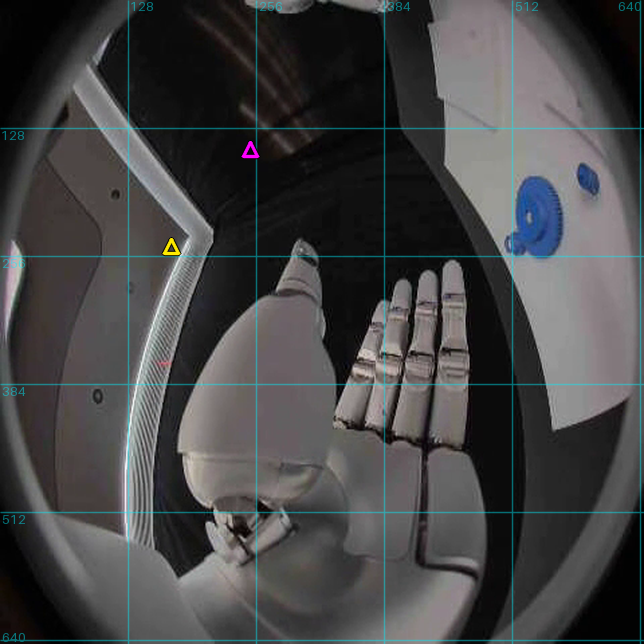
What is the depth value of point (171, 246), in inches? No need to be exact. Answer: about 47 in
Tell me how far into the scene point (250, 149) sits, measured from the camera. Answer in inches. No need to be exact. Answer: about 38 in
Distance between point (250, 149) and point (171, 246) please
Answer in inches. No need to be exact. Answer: about 38 in
